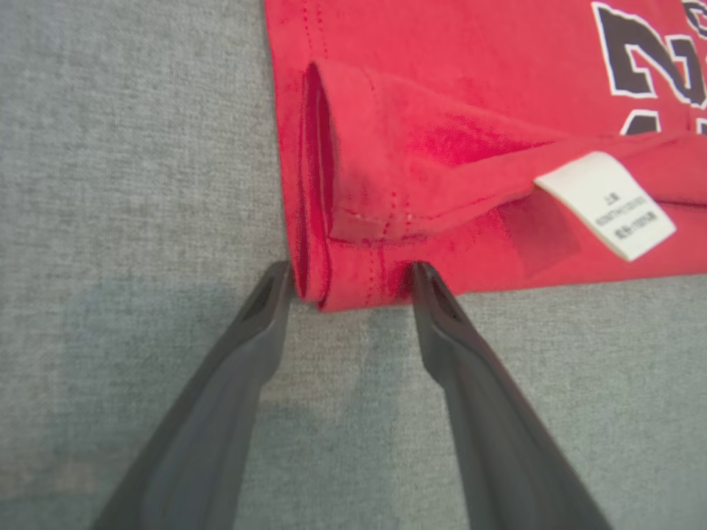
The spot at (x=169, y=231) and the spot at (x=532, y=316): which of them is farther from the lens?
spot at (x=532, y=316)
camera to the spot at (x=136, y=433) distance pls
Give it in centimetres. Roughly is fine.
9
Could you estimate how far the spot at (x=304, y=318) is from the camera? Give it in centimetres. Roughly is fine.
10
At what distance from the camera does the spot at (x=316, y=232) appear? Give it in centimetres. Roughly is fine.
9
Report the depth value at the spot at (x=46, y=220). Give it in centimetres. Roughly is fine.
8
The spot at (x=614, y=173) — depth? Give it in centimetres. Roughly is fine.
10
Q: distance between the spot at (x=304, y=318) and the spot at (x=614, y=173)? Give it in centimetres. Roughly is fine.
10
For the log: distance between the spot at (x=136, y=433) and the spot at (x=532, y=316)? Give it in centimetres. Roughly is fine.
13
